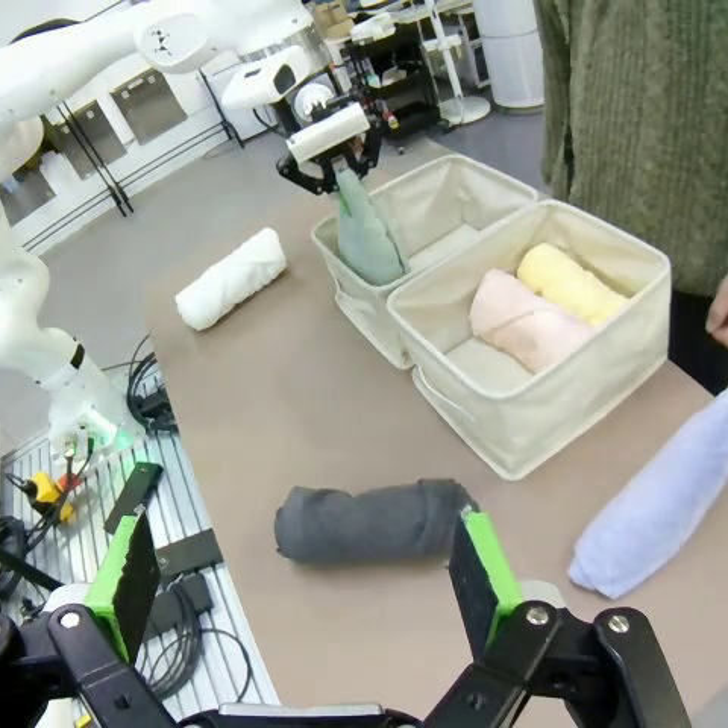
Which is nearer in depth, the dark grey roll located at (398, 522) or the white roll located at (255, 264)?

It looks like the dark grey roll is nearer.

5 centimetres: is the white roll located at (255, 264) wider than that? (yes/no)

yes

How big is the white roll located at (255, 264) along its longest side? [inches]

around 8.5 inches

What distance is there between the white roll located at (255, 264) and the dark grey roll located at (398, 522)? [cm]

They're about 57.6 centimetres apart.

